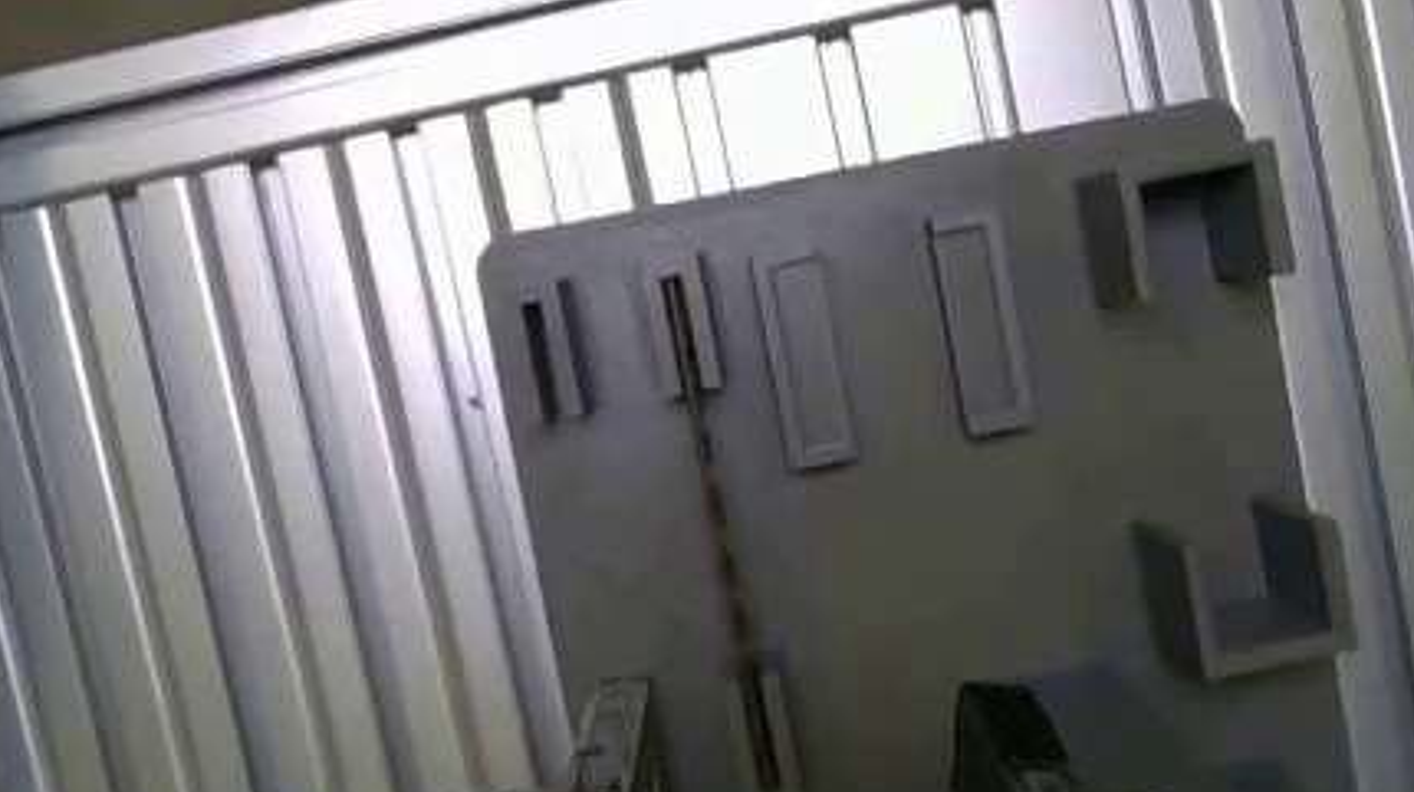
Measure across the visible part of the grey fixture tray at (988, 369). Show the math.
Real size ≈ 20.3 cm
Edges: (552, 628), (1297, 482)
Apparent size = √((1297 − 552)² + (628 − 482)²) = 759 px
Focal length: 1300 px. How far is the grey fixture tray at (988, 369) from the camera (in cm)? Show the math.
Depth = focal length × real size ÷ apparent size = 1300 × 20.3 ÷ 759 = 34.8 cm
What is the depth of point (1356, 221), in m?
0.347
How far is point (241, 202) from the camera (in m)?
0.354
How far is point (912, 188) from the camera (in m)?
0.340
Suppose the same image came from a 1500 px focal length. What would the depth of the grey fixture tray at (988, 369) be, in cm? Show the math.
Depth = focal length × real size ÷ apparent size = 1500 × 20.3 ÷ 759 = 40.1 cm
